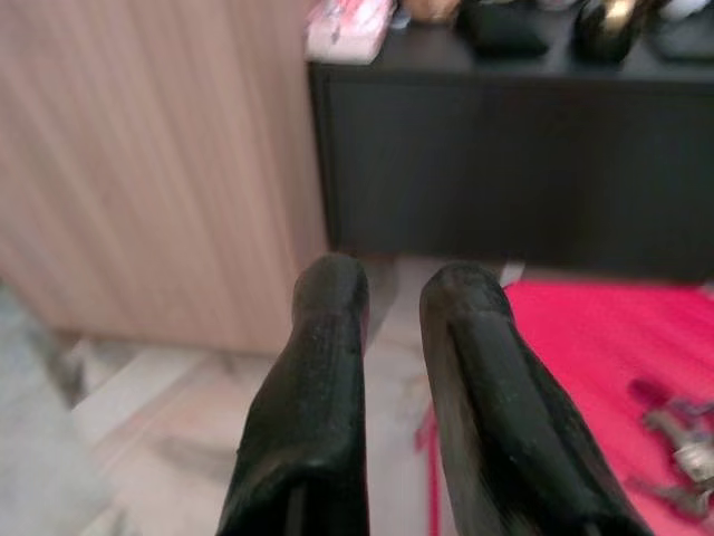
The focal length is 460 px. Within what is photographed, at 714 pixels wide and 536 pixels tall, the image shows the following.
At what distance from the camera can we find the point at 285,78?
0.55 metres

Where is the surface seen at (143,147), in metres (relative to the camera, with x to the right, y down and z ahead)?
(-0.261, -0.144, 0.556)

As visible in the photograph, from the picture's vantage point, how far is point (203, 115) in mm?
509

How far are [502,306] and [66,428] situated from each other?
38.93 inches

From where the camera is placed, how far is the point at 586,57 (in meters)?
0.61

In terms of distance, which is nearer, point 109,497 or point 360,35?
point 360,35

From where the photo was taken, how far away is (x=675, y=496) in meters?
0.32

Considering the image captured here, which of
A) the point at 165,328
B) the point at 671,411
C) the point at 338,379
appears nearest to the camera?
the point at 338,379

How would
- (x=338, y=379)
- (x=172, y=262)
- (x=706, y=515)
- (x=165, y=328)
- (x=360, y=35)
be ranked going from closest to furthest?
(x=338, y=379)
(x=706, y=515)
(x=360, y=35)
(x=172, y=262)
(x=165, y=328)

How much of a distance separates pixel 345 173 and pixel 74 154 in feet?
1.24

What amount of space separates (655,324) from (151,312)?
29.69 inches

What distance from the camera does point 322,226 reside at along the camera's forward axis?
31.05 inches

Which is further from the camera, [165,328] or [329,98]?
[165,328]

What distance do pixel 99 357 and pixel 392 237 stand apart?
660mm

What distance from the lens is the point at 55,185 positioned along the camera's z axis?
2.060 feet

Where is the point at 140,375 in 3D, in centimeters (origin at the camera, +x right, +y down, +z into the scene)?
(-43.5, 22.2, 91.1)

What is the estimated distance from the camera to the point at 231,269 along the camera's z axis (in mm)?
688

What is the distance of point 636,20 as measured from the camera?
1.919 feet

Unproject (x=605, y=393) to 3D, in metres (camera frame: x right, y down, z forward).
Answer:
(0.214, 0.110, 0.383)

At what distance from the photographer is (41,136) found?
0.57 meters

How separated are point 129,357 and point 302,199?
564 mm

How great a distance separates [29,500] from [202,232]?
0.56 m

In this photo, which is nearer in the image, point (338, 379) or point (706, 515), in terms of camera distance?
point (338, 379)
